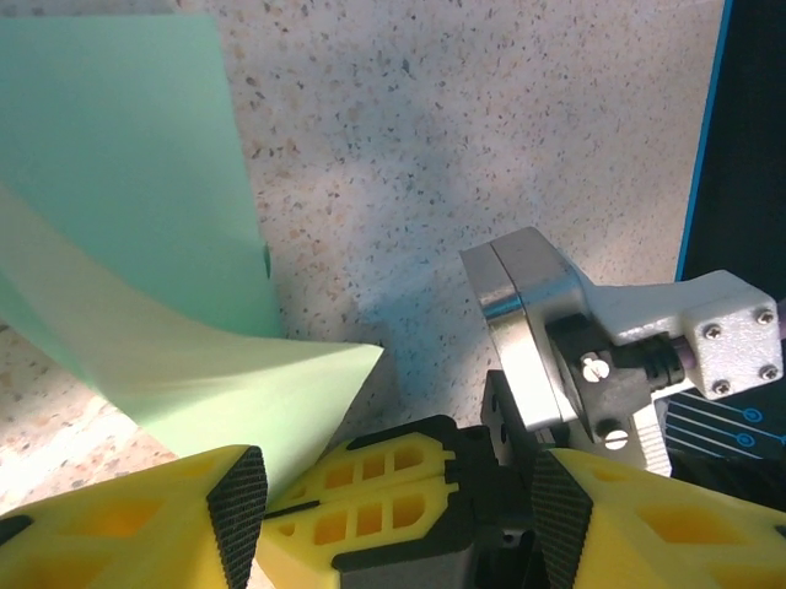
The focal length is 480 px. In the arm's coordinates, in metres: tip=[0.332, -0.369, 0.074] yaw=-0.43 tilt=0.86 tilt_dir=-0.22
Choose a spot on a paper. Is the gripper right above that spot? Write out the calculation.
Paper: at (135, 273)
Going straight down, the gripper lands at: (262, 388)
Offset right in the picture ≈ -0.021 m
Offset up in the picture ≈ 0.033 m
Picture right, in the arm's axes = (cos(yaw), sin(yaw)) = (cos(-0.43), sin(-0.43)) = (0.909, -0.417)
Picture up, in the arm's axes = (-sin(yaw), cos(yaw)) = (0.417, 0.909)
Move = offset right × picture right + offset up × picture up = -0.021 × (0.909, -0.417) + 0.033 × (0.417, 0.909) = (-0.005, 0.039) m
Target = tip + move = (0.332, -0.369) + (-0.005, 0.039) = (0.327, -0.330) m
Length of the move = √((-0.005)² + 0.039²) = 0.039 m
Lined up (within 0.02 m)? 0.039 ≥ 0.02, so no
